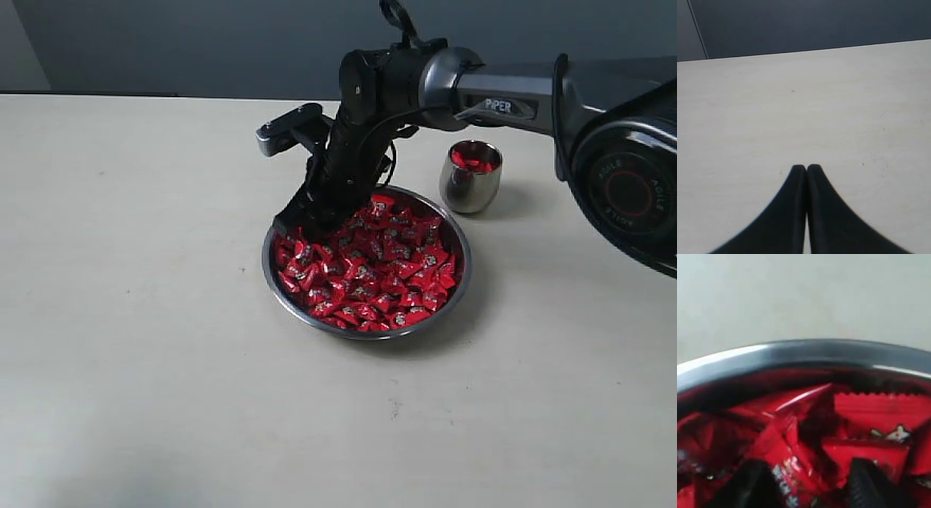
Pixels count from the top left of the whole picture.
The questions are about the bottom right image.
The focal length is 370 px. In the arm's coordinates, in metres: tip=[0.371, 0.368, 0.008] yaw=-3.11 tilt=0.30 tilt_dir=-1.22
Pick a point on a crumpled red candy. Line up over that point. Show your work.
Crumpled red candy: pixel (797, 465)
Going straight down, the gripper lands at: (808, 484)
Gap right in the picture ≈ -0.003 m
Gap up in the picture ≈ 0.009 m
Picture right, in the arm's axes = (cos(yaw), sin(yaw)) = (cos(-3.11), sin(-3.11)) = (-1.000, -0.032)
Picture up, in the arm's axes = (-sin(yaw), cos(yaw)) = (0.032, -1.000)
Move = gap right · picture right + gap up · picture up = -0.003 · (-1.000, -0.032) + 0.009 · (0.032, -1.000) = (0.003, -0.009) m
New position = tip + move = (0.371, 0.368) + (0.003, -0.009) = (0.374, 0.359) m
Distance to move = √(0.003² + (-0.009)²) = 0.009 m
Lined up to begin with (within 0.02 m)? 0.009 < 0.02, so yes
